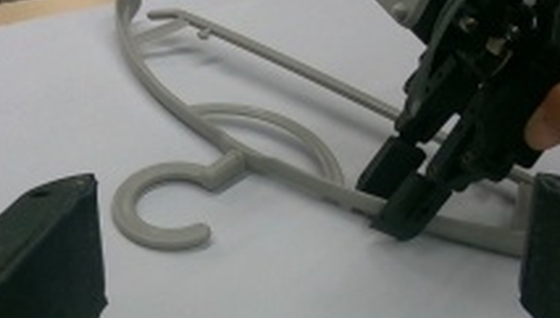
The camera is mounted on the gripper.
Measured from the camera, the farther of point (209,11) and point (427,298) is point (209,11).
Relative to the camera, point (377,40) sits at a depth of 21 inches.
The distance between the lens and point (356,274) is 11 inches.
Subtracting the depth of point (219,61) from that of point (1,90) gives -3 inches.
